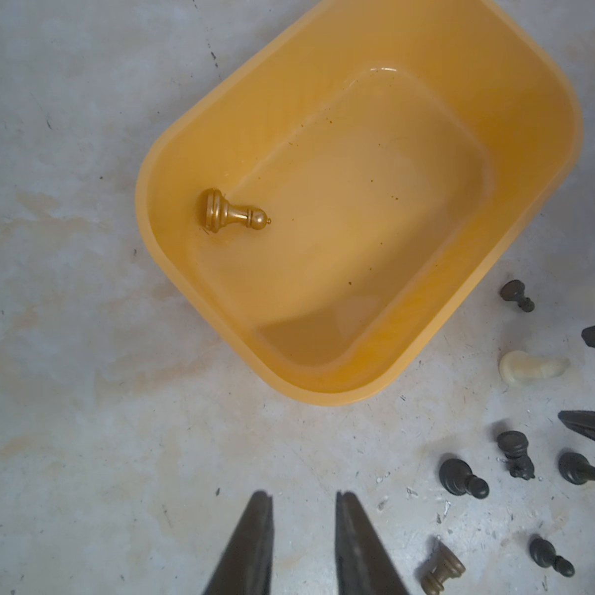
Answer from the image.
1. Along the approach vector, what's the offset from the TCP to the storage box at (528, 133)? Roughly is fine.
Roughly 18 cm
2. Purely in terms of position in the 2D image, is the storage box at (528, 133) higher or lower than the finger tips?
Higher
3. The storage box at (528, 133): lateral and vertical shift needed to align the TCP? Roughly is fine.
Right 16 cm and up 9 cm
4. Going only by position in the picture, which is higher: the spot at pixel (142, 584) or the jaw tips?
The jaw tips
